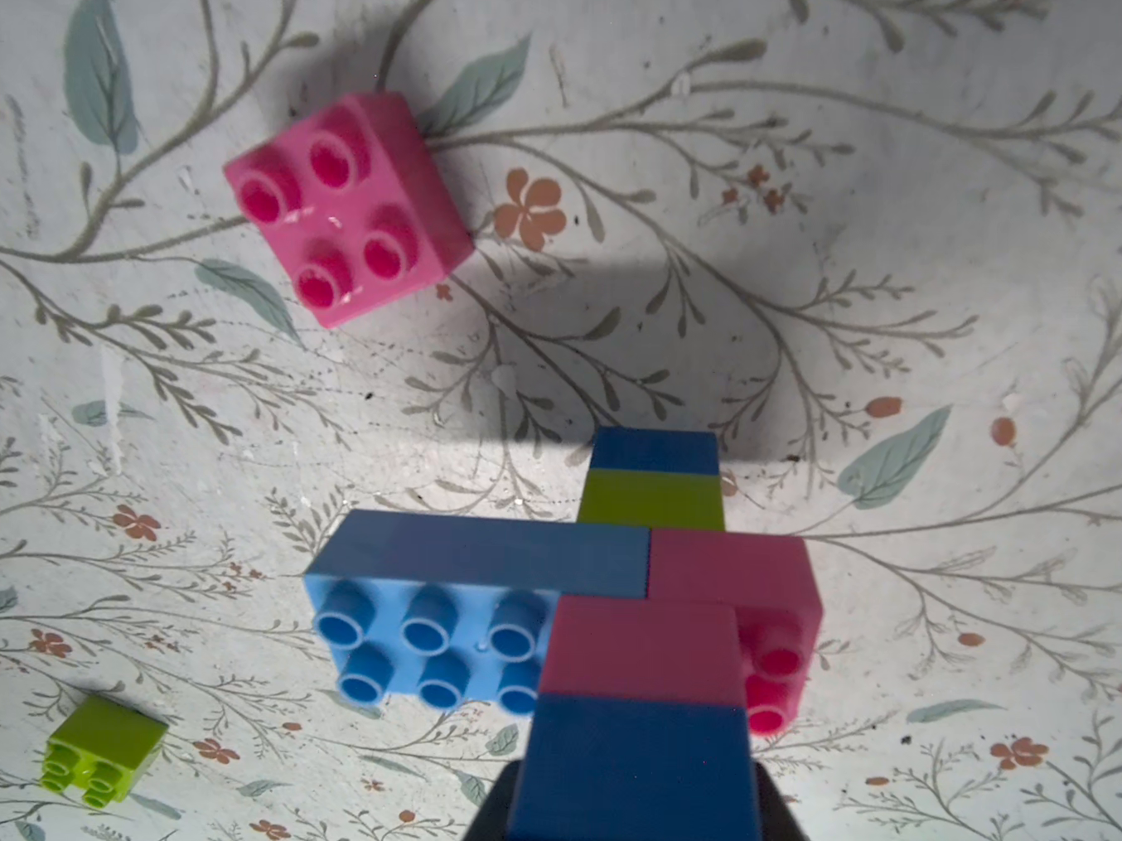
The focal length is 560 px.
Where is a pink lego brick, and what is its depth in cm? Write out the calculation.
Position in the image: (340, 189)
Endpoints: (273, 249), (435, 168)
Size in pixels = √((435 - 273)² + (249 - 168)²) = 181 px
Real size ≈ 3.5 cm
Depth = focal length · real size / size in pixels = 560 · 3.5 / 181 = 10.8 cm
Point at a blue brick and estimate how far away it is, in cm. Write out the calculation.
Position in the image: (622, 448)
Endpoints: (593, 446), (718, 455)
Size in pixels = √((718 - 593)² + (455 - 446)²) = 125 px
Real size ≈ 3.1 cm
Depth = focal length · real size / size in pixels = 560 · 3.1 / 125 = 13.9 cm
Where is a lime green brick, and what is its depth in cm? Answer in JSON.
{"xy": [103, 745], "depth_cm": 22.1}
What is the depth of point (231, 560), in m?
0.182
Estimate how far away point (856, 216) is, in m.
0.117
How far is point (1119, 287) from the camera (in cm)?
12.0
